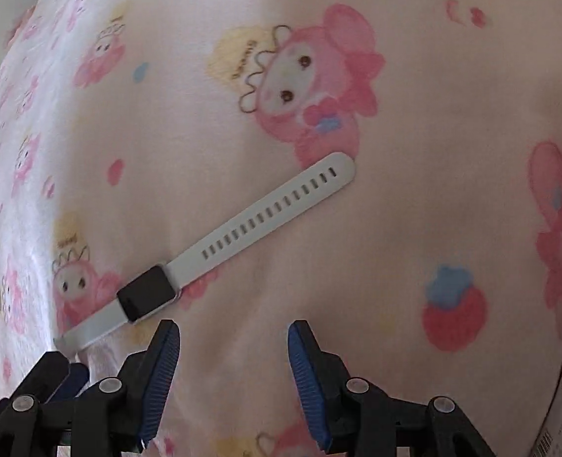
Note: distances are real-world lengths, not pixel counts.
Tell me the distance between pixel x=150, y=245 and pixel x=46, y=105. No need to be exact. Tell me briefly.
Close to 266 mm.

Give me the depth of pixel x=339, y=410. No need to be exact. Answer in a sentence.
Its depth is about 72 mm.

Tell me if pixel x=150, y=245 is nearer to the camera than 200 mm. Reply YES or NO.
YES.

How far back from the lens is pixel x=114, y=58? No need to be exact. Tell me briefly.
Looks like 196 mm.

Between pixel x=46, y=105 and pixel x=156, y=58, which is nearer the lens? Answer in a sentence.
Pretty sure it's pixel x=156, y=58.

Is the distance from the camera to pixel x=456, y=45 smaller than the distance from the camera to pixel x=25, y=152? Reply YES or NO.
YES.

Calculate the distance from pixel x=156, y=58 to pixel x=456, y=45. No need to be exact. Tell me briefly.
Straight line: 181 mm.

